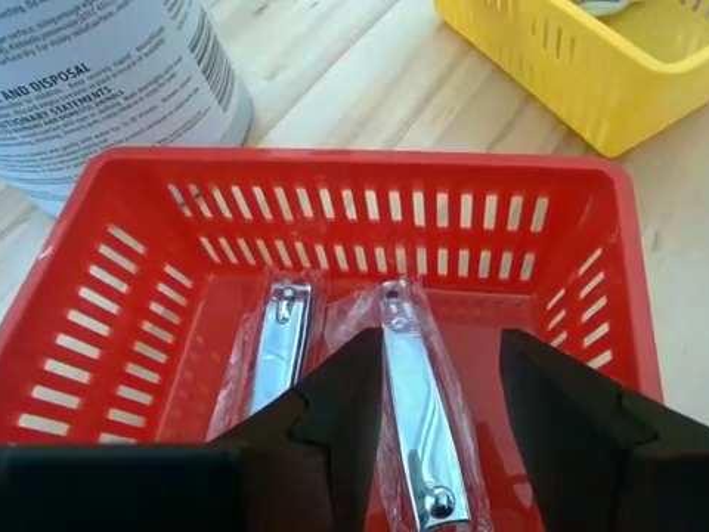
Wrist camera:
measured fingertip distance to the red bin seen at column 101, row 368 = 10 centimeters.
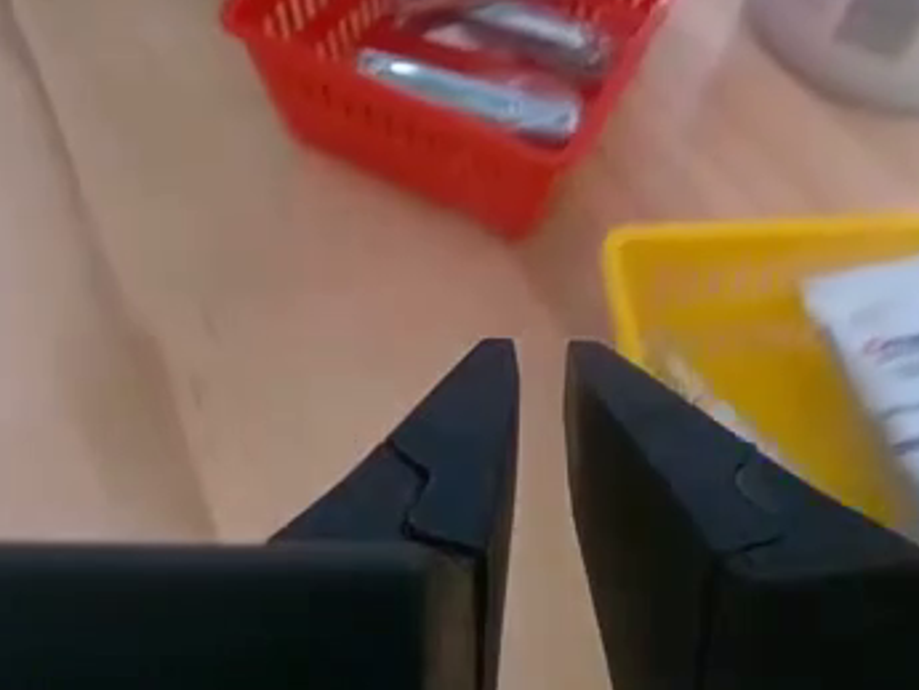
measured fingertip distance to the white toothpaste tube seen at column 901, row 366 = 14 centimeters.
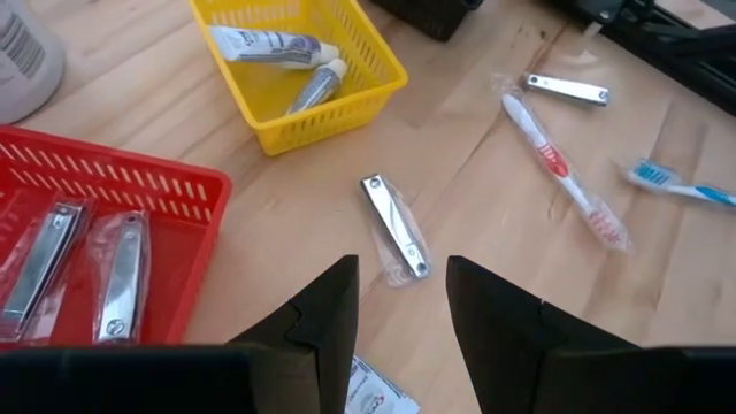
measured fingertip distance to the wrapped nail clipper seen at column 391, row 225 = 15 centimeters.
